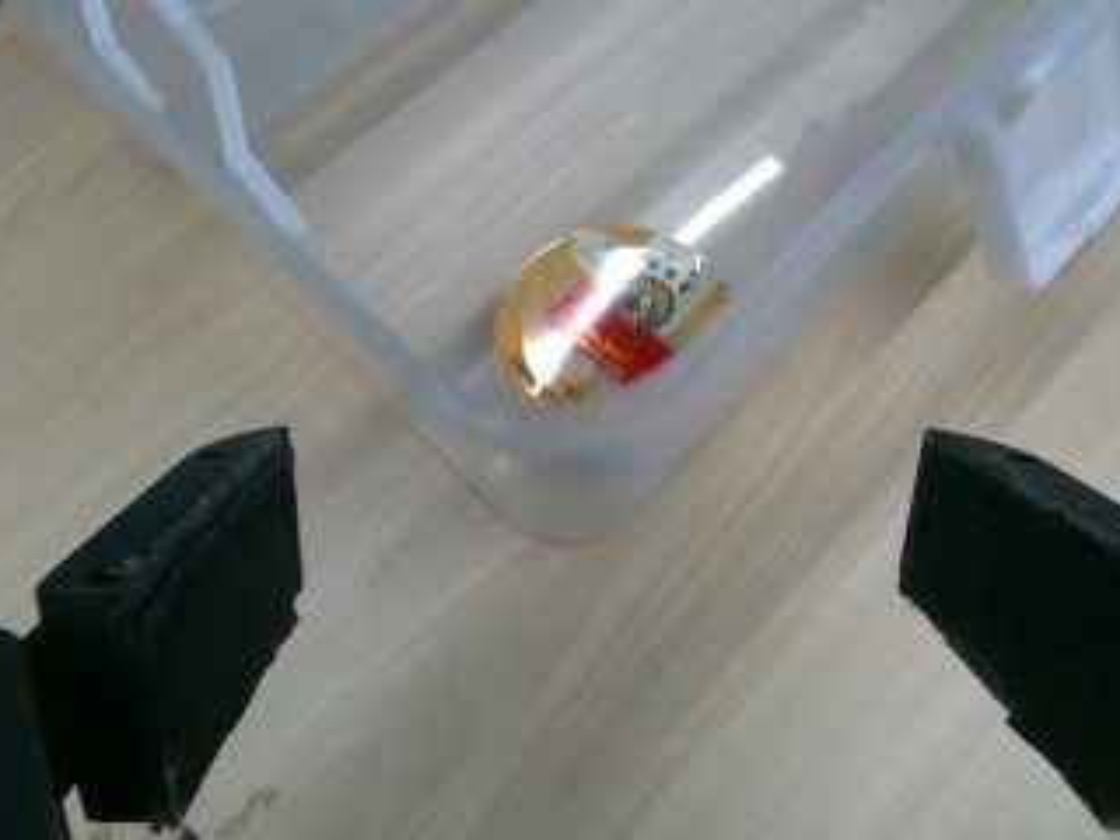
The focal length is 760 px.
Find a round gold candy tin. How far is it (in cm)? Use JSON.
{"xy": [614, 295], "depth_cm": 21.9}
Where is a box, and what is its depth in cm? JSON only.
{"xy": [414, 134], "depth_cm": 28.4}
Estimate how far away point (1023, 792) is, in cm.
18.8
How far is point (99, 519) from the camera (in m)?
0.235
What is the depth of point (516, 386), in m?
0.212
